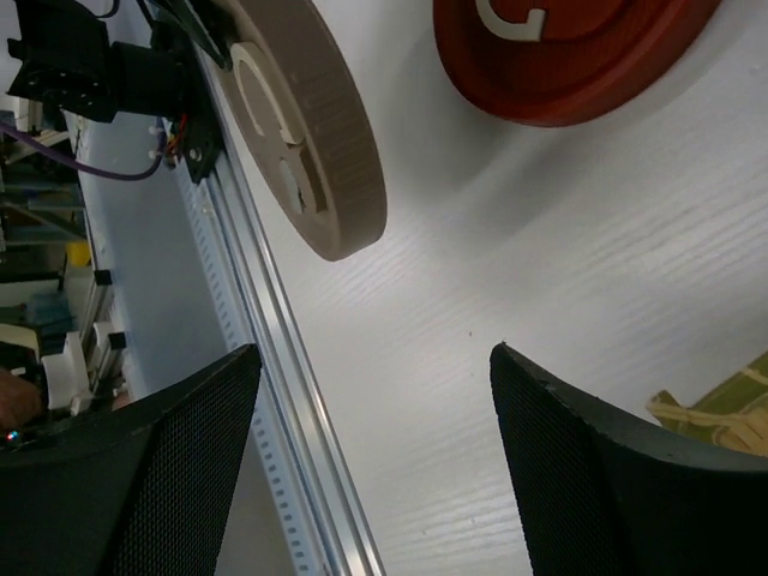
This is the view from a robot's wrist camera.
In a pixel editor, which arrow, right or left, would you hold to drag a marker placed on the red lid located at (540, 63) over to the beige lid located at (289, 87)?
Left.
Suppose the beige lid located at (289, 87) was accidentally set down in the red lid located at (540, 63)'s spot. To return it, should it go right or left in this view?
Left.
